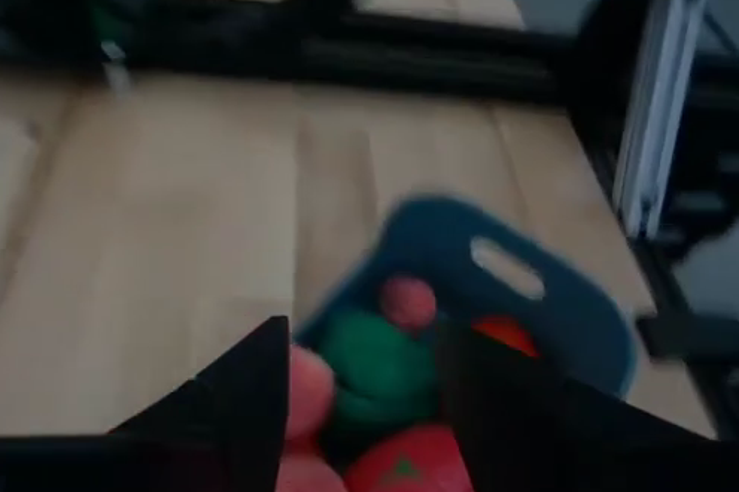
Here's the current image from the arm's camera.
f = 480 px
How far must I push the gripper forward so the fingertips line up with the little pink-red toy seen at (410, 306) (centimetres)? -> 8.6 cm
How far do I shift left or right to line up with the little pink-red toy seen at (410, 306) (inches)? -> right by 1.1 in
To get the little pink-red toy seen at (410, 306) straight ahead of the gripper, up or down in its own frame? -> down
